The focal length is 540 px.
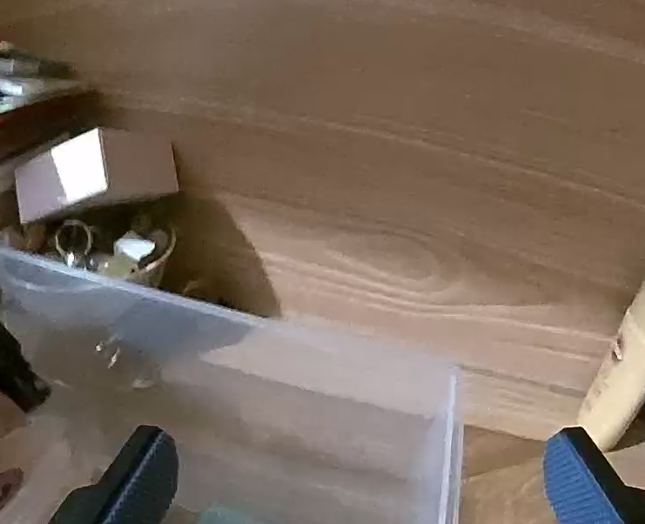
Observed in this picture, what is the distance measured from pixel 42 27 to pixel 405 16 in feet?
0.791

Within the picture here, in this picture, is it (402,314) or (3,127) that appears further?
(402,314)

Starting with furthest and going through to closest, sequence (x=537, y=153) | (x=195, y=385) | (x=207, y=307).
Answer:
(x=537, y=153) > (x=195, y=385) > (x=207, y=307)

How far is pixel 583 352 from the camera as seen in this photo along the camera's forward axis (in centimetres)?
29.3

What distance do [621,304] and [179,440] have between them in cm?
25.0

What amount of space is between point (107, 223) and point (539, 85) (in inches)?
9.59

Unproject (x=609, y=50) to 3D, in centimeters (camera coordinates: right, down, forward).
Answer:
(14.0, -10.8, 22.6)

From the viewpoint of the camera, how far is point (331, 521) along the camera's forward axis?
214 mm

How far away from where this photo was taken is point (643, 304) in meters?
0.233

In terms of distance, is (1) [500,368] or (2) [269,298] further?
(2) [269,298]

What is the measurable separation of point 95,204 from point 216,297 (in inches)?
4.07

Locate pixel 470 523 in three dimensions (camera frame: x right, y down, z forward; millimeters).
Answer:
(66, 119, 218)

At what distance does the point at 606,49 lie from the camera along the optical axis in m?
0.226

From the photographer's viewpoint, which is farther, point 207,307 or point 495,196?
point 495,196

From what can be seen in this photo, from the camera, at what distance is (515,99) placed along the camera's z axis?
0.252 metres

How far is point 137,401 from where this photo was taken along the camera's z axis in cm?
25.5

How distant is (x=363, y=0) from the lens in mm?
253

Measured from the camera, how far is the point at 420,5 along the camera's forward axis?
0.246 m

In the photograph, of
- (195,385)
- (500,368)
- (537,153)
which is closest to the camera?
(195,385)

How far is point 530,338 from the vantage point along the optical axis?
30.1cm

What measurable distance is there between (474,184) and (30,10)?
12.36 inches

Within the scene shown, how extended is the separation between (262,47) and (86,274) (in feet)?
0.496

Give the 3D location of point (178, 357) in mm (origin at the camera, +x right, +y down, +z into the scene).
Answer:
(-65, 42, 232)
